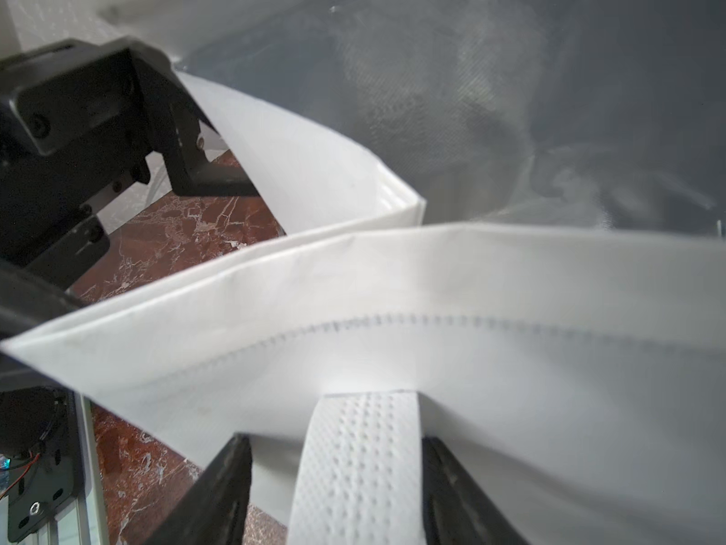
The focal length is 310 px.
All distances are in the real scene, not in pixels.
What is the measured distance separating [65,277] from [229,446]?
0.104 metres

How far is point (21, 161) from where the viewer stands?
3.90 inches

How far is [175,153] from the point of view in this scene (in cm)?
14.6

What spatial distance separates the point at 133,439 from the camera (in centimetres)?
29.0

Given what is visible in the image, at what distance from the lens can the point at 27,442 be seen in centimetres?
28.2

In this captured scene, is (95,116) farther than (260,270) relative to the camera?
Yes

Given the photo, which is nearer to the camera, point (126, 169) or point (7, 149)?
point (7, 149)

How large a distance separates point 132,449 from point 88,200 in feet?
0.901

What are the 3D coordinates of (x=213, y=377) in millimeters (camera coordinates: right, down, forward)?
(-41, 26, 78)

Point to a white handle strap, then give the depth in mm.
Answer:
(358, 462), 69 mm

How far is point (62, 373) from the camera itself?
6.9 cm

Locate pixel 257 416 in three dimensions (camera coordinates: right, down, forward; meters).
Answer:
(-0.031, 0.039, 0.085)

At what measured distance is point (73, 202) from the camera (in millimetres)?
118

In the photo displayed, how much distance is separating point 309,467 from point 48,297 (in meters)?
0.075

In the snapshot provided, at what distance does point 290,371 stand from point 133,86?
0.139 meters

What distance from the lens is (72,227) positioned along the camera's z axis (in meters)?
0.117

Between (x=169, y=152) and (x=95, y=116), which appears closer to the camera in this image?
(x=95, y=116)

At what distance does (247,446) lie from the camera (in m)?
0.088
